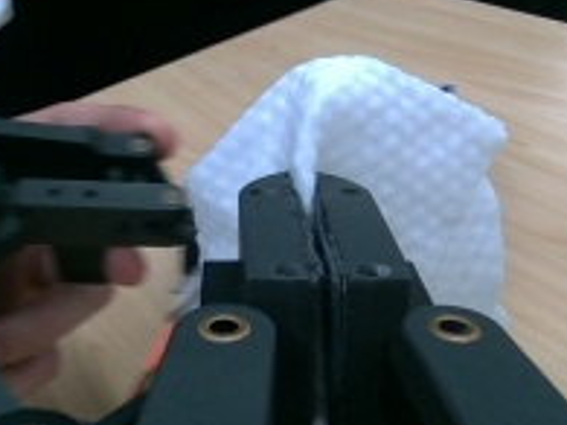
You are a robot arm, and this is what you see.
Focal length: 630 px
A string stretched from pixel (408, 30) to the white dimpled paper wipe seen at (370, 152) would measure 48.6 cm.
The distance from pixel (527, 167) to pixel (542, 222) is 5.3 cm.
Between the white dimpled paper wipe seen at (370, 152) and pixel (527, 167), the one closer to the camera is the white dimpled paper wipe seen at (370, 152).
Of pixel (254, 74) and pixel (79, 245), the shallower in depth is pixel (79, 245).
The z-distance from the camera to pixel (542, 222) is 34.6 cm.
